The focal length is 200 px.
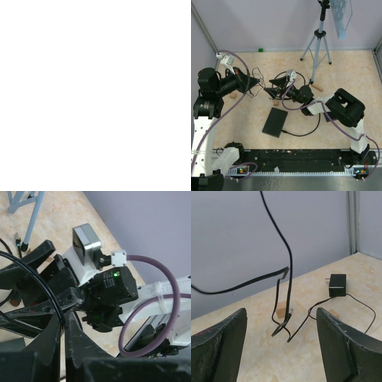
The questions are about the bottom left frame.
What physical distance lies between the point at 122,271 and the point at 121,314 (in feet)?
0.334

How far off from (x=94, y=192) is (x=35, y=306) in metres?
0.838

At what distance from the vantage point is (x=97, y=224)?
2.858 ft

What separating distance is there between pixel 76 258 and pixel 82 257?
0.065 feet

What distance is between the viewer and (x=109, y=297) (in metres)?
0.333

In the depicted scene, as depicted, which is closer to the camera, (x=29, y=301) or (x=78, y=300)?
(x=78, y=300)

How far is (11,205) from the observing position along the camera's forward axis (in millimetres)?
548

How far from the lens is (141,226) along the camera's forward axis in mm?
899

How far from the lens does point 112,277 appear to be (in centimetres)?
32.2

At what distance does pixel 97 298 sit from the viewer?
0.337 metres

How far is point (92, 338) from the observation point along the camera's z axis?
0.310 ft

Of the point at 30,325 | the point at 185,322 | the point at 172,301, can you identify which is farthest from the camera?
the point at 185,322

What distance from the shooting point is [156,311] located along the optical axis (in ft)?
1.269

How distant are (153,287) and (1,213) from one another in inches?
18.73

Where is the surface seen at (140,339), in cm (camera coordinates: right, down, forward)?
(14.8, 18.2, 71.6)

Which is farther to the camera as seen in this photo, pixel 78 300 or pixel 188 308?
pixel 188 308

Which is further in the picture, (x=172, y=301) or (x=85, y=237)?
(x=172, y=301)

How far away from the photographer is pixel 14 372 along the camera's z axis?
3.8cm

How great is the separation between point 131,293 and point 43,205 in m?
0.536

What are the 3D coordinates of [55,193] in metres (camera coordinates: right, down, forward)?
(-0.157, -0.361, 0.774)

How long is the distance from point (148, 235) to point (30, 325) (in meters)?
0.751

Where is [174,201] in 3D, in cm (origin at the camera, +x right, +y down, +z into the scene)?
(28.6, -31.2, 80.1)

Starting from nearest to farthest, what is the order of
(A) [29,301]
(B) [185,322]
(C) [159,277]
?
(A) [29,301] → (B) [185,322] → (C) [159,277]
